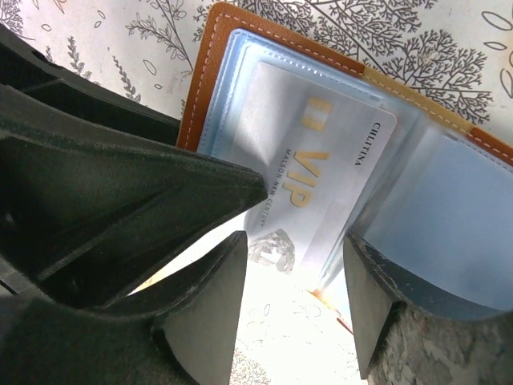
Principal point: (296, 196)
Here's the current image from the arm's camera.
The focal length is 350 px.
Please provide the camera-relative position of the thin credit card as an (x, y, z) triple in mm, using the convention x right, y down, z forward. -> (5, -23, 127)
